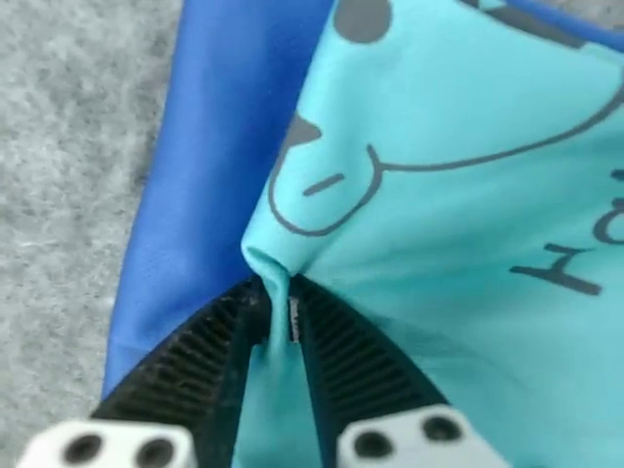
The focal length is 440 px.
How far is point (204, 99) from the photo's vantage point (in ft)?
0.34

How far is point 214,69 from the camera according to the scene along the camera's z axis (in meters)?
0.10

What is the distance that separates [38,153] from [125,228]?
30 millimetres

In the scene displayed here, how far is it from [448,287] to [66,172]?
4.36 inches

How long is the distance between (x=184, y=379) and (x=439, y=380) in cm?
7.8

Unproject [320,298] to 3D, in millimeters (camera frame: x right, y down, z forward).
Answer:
(3, 18, 117)

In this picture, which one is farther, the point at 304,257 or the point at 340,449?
the point at 304,257

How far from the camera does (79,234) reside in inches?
5.08

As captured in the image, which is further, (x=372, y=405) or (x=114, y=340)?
(x=114, y=340)

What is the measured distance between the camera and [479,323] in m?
0.13

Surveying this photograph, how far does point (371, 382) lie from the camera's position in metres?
0.09

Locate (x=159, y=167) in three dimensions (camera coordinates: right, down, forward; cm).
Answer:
(-3.8, -1.6, 11.3)

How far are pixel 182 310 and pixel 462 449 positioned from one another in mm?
82

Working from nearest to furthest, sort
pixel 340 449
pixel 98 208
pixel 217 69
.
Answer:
pixel 340 449 < pixel 217 69 < pixel 98 208

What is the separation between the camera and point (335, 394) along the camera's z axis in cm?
8.9

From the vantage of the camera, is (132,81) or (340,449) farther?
(132,81)

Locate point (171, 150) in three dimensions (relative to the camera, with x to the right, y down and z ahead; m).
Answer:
(-0.034, -0.020, 0.110)

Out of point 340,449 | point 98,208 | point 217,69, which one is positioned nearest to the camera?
point 340,449

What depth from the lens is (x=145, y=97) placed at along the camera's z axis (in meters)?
0.11

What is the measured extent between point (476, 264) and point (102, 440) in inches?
3.84

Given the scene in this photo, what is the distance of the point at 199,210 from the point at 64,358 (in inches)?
3.11

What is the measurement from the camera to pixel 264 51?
10.1cm

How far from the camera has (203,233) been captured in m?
0.12
